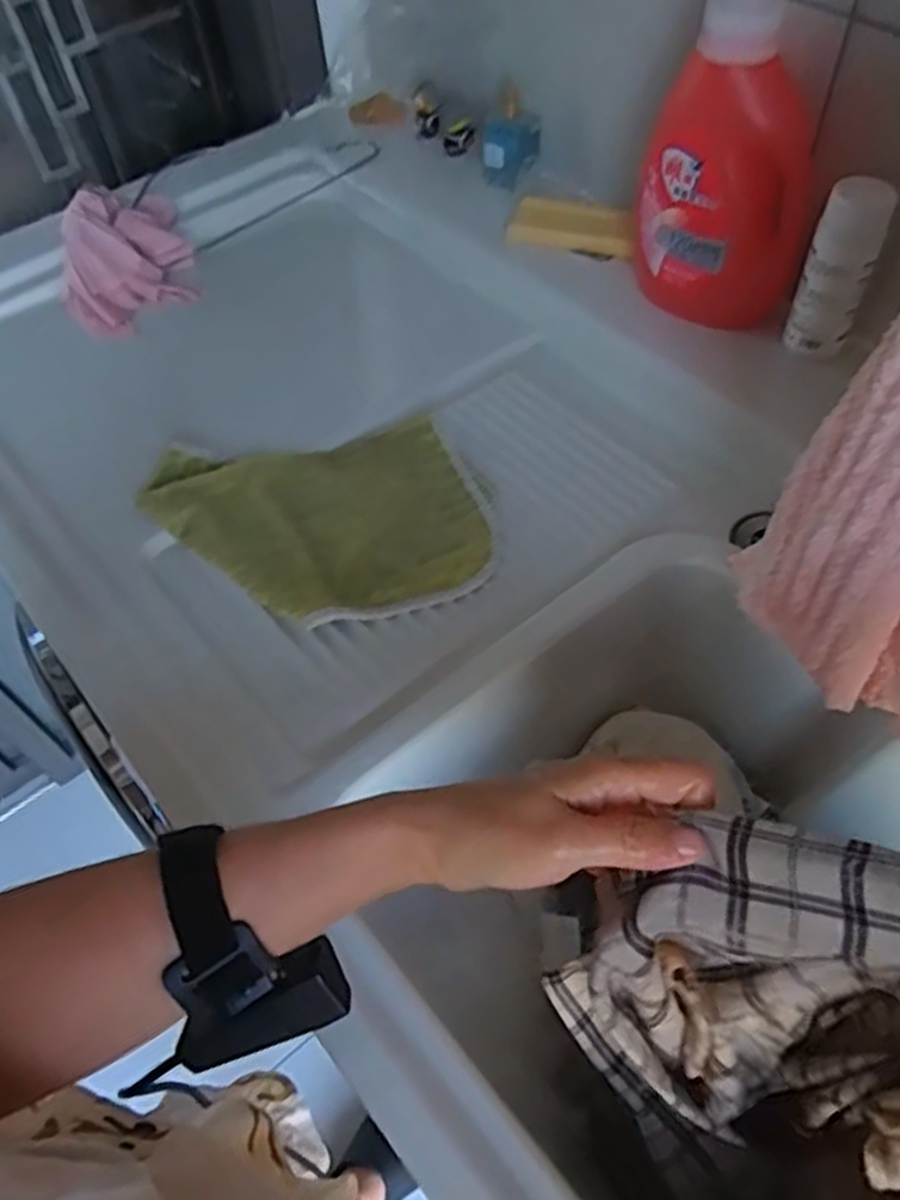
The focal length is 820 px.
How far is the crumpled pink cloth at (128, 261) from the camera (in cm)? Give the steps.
Edge pixels: (102, 187), (102, 336)
Physical size: about 14.8 cm
Size in pixels = 336 - 187 = 149 px
Distance from the camera = focal length * physical size / size in pixels = 820 * 14.8 / 149 = 81.4 cm
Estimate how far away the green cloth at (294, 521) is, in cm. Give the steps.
Edge pixels: (172, 537), (482, 491)
Physical size: about 23.3 cm
Size in pixels = sqrt((482 - 172)^2 + (537 - 491)^2) = 313 px
Distance from the camera = focal length * physical size / size in pixels = 820 * 23.3 / 313 = 61.0 cm
